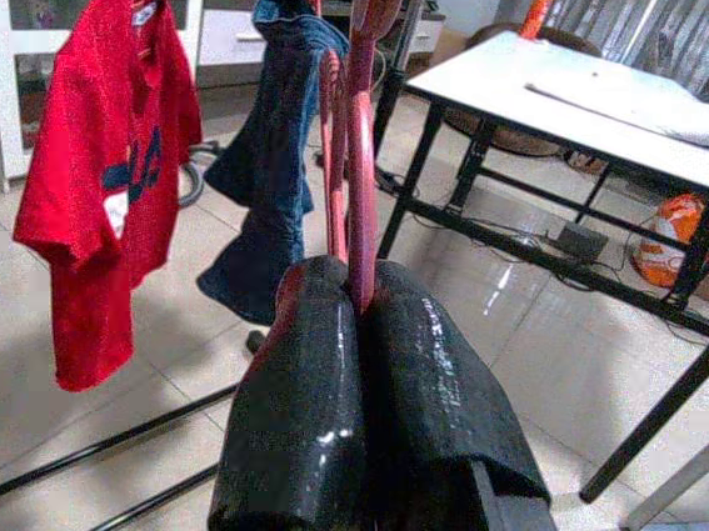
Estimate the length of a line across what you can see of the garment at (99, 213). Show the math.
Real size ≈ 40.0 cm
Opposite edges: (58, 381), (147, 20)
Size in the image = √((147 - 58)² + (381 - 20)²) = 372 px
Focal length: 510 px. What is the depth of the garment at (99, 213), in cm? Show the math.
Depth = focal length × real size / size in the image = 510 × 40.0 / 372 = 54.8 cm
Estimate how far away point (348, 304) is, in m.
0.075
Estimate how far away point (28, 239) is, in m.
0.407
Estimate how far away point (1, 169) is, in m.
1.319
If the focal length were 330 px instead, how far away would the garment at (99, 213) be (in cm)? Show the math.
Depth = focal length × real size / size in the image = 330 × 40.0 / 372 = 35.5 cm
